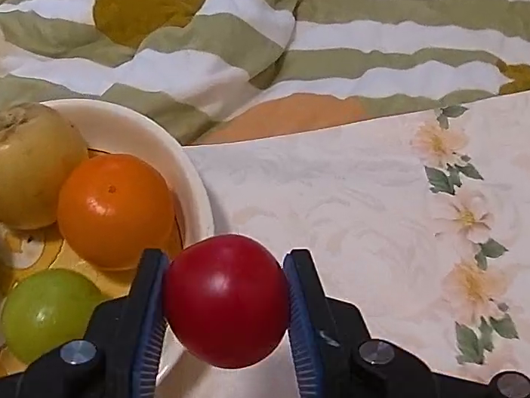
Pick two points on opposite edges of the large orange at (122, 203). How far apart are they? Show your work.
True span ≈ 5.8 cm
Endpoints: (66, 243), (162, 177)
Apparent span = √((162 - 66)² + (243 - 177)²) = 116 px
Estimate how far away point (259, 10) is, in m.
0.585
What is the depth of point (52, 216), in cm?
23.7
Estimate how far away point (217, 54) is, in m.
0.512
